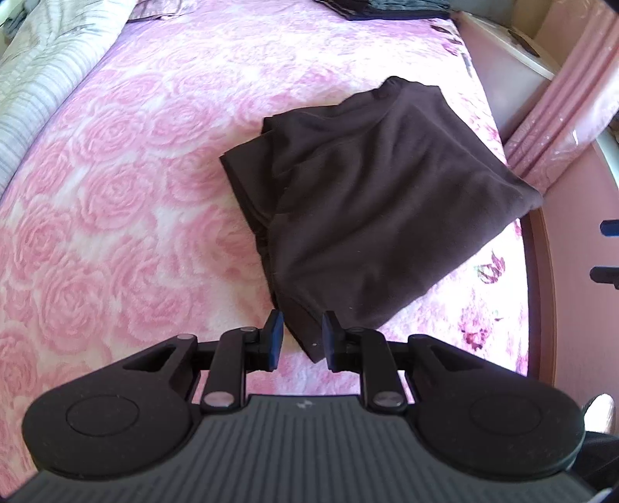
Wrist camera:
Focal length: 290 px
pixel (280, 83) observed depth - 40 cm
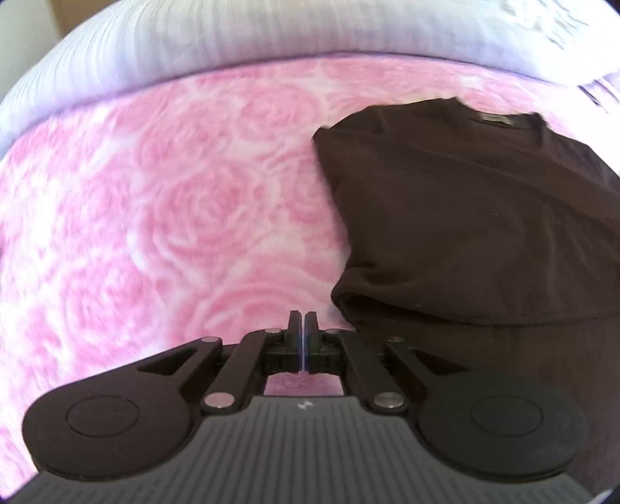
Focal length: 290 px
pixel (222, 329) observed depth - 18 cm
